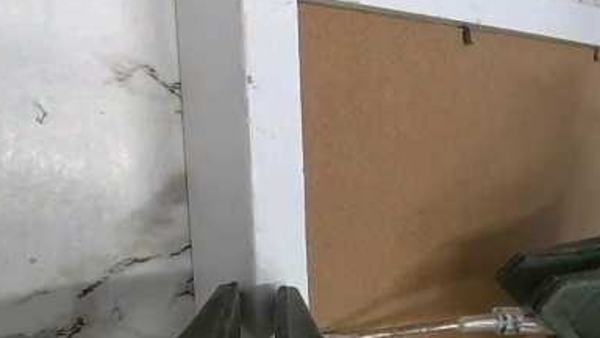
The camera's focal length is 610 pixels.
Input: The gripper needs to line up with the brown board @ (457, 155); what side-to-side move does that take?
Output: 2.6 inches to the right
Input: If we only count the gripper's forward direction, how far is the brown board from the fingertips?
Output: 2.9 inches
